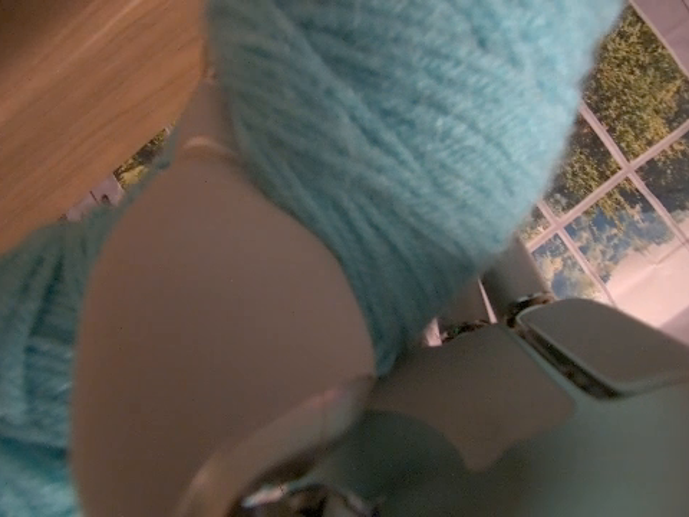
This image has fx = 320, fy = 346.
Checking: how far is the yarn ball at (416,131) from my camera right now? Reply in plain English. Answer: It's 2.7 inches away.
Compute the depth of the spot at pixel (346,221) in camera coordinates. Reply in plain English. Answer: Approximately 2.7 inches.
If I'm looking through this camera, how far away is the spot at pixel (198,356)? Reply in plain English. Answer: The depth is 2.2 inches.
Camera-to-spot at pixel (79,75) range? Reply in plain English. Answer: Its depth is about 14.9 inches.
